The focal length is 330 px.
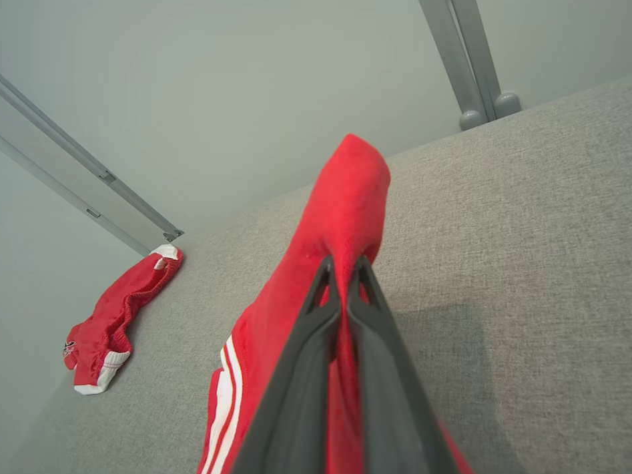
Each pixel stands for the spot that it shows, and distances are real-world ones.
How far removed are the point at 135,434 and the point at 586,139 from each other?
420mm

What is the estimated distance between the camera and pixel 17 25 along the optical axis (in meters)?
0.652

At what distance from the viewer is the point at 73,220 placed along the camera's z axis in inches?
32.93

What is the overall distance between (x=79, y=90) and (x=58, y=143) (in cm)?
19.8

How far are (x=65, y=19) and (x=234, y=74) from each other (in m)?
0.340

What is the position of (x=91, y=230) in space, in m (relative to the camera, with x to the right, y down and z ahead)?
(-0.577, -0.016, 0.866)

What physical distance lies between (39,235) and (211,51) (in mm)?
591

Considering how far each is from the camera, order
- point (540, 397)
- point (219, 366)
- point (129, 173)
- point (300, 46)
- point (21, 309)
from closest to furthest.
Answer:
1. point (540, 397)
2. point (219, 366)
3. point (300, 46)
4. point (21, 309)
5. point (129, 173)

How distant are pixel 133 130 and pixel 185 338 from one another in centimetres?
64.2

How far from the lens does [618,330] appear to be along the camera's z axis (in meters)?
0.132

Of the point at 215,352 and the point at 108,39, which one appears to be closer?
the point at 215,352

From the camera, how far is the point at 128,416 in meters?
0.304

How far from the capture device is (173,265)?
0.454m

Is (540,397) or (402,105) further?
(402,105)

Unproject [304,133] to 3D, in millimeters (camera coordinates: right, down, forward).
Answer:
(-21, -210, 665)

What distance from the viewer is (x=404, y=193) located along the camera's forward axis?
0.941 ft

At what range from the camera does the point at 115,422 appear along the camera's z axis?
31.1 centimetres

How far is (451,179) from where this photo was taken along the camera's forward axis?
0.866 feet

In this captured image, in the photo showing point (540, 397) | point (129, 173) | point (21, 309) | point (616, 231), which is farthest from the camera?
point (129, 173)

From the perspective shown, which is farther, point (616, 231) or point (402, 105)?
point (402, 105)

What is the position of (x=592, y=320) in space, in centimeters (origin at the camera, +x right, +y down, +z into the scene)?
(12.6, 3.8, 14.0)

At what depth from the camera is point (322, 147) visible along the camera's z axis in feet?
2.223

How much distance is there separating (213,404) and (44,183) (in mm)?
854
